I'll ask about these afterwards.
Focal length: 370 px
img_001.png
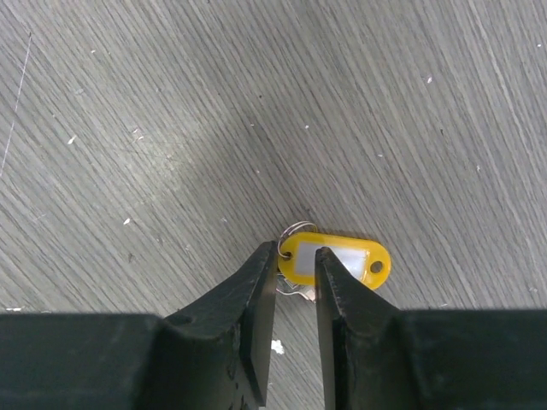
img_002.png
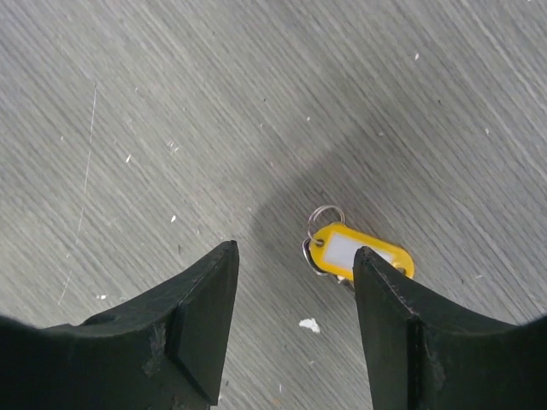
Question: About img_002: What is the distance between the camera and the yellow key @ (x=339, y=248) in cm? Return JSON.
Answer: {"estimate_cm": 16.6}

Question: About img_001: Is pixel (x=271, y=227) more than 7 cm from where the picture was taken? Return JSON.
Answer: {"estimate": true}

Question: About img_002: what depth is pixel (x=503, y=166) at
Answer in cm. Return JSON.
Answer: {"estimate_cm": 15.5}

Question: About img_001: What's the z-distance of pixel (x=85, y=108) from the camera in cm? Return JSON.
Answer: {"estimate_cm": 13.5}

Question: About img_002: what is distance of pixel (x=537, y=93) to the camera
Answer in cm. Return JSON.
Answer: {"estimate_cm": 14.9}

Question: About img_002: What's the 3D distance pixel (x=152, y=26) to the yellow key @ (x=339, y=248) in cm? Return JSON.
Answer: {"estimate_cm": 12.9}

